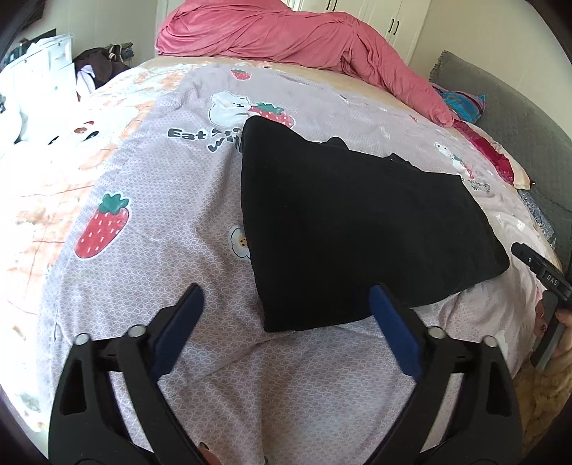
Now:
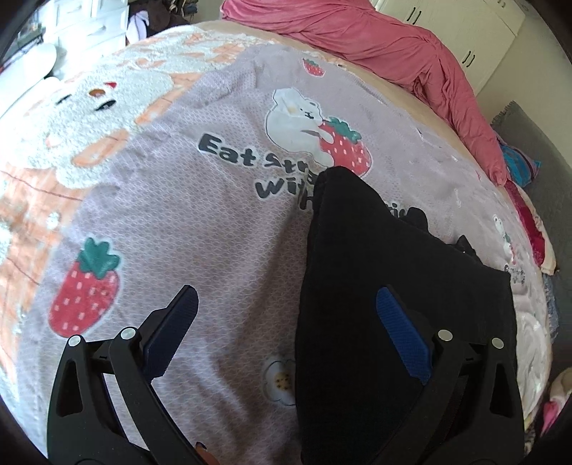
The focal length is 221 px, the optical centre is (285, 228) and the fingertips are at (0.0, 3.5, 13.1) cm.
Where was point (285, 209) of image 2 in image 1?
[227, 150]
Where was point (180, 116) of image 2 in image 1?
[151, 125]
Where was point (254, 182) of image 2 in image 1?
[207, 145]
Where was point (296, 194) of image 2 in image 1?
[232, 141]
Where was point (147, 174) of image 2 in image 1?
[139, 155]
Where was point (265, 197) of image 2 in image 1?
[215, 150]
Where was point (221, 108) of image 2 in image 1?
[177, 113]
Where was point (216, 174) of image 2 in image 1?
[182, 146]
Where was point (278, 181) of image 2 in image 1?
[221, 139]
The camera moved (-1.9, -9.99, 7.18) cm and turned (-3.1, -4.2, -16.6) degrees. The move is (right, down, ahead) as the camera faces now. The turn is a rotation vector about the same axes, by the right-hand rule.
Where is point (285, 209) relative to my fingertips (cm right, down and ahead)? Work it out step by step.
In image 1: (227, 150)
Lens distortion: too large to triangulate
Estimated depth ≈ 16.6 cm
Right of the camera = (x - centre x) · depth / focal length = (285 - 285) · 16.6 / 221 = 0.0 cm
Down from the camera = (y - centre y) · depth / focal length = (209 - 228) · 16.6 / 221 = -1.4 cm
From the fingertips = (right, down, depth) - fingertips = (0.0, -1.4, 16.6) - (0.0, 3.5, 13.1) = (0.0, -4.9, 3.5) cm
Between the fingers? no
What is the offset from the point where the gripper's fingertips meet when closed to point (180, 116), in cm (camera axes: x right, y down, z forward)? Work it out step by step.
In image 1: (151, 125)
Lens distortion: too large to triangulate
Estimated depth ≈ 18.8 cm
Right of the camera ≈ -10.9 cm
Down from the camera ≈ -11.5 cm
From the fingertips = (right, down, depth) - fingertips = (-10.9, -11.5, 18.8) - (0.0, 3.5, 13.1) = (-10.9, -15.0, 5.7) cm
Between the fingers? no
